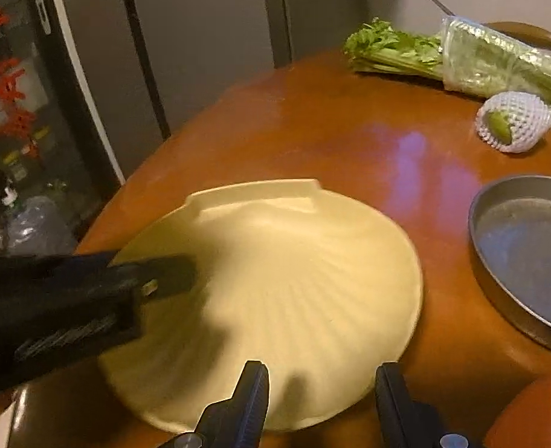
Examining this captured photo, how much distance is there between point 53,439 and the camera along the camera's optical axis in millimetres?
143

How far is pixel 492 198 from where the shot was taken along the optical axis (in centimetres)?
20.3

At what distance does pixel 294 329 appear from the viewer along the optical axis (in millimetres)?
158

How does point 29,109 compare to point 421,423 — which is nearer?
point 421,423

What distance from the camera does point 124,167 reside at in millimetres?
1519

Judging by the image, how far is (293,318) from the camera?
162 millimetres

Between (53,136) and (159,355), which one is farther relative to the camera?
(53,136)

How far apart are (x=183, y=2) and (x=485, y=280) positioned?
980 millimetres

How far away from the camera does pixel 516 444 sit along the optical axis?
0.089 meters

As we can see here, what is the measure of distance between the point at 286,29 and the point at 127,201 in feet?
2.397

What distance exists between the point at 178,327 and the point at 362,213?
108 millimetres

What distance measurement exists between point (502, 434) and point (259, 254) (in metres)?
0.140

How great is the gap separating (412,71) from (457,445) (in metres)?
0.401

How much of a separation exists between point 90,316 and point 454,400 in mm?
140

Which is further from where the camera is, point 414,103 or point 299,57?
point 299,57

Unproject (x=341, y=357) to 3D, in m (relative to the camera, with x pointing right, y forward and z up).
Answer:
(0.026, 0.140, -0.053)

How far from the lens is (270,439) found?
132mm

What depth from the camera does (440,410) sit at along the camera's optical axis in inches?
5.01

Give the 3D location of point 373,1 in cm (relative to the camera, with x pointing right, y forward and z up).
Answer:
(32.9, 118.1, 84.4)

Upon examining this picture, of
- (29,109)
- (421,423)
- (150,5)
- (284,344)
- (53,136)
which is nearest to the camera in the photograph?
(421,423)

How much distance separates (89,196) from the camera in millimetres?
1636

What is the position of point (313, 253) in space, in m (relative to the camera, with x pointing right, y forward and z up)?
(0.019, 0.189, -0.015)

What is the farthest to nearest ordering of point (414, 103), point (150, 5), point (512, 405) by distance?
point (150, 5) → point (414, 103) → point (512, 405)
